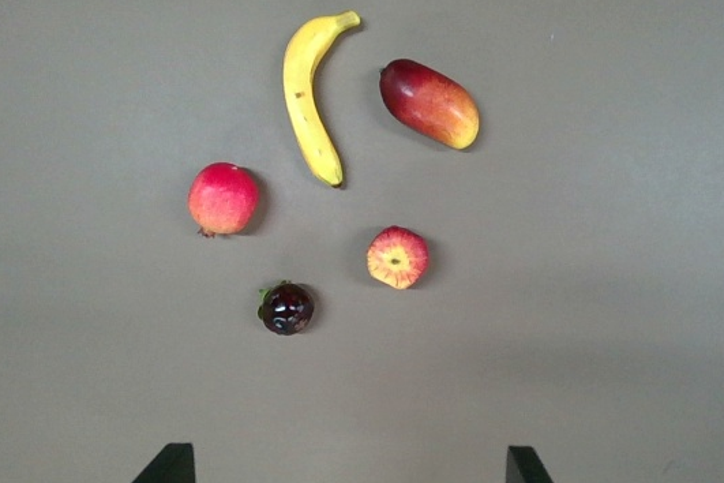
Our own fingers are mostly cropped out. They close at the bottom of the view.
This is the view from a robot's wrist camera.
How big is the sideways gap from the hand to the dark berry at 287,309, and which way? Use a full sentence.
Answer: The left-right offset of the dark berry at 287,309 with respect to the end effector is 9.9 centimetres to the left.
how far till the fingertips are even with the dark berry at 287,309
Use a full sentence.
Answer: The approach depth from the fingertips to the dark berry at 287,309 is about 43.4 centimetres.
